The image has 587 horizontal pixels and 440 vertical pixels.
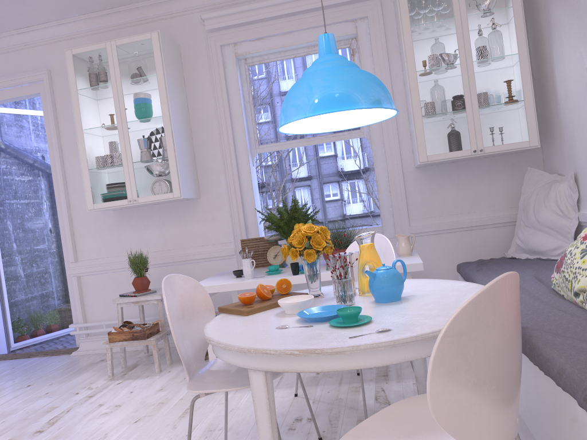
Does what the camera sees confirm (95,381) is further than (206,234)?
No

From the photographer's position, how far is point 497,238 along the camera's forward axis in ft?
12.9

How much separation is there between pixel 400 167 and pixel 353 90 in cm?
200

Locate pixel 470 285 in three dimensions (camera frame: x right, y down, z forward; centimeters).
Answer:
(73, 27, 211)

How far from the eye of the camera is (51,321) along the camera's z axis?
5354 mm

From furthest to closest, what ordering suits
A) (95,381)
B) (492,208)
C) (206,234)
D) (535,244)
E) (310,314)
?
1. (206,234)
2. (492,208)
3. (95,381)
4. (535,244)
5. (310,314)

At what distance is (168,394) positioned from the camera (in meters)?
3.16

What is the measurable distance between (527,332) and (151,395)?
230 centimetres

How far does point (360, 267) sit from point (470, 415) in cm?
116

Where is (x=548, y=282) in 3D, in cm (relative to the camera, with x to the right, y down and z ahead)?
(133, 33, 265)

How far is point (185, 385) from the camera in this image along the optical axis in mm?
3278

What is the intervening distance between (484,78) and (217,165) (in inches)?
85.5

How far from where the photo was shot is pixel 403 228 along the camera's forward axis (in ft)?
13.3

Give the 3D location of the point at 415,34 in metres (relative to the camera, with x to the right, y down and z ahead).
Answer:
(0.86, -1.31, 3.59)

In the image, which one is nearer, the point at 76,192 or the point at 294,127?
the point at 294,127

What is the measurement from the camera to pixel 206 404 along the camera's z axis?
9.51 ft

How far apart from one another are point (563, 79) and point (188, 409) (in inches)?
120

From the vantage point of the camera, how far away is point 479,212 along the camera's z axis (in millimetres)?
3939

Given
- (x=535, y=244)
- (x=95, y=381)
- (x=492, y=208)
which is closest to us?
(x=535, y=244)

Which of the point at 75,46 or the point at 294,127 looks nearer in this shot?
the point at 294,127

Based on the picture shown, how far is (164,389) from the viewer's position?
10.7ft

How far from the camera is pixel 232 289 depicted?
3260mm

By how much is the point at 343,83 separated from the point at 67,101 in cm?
329
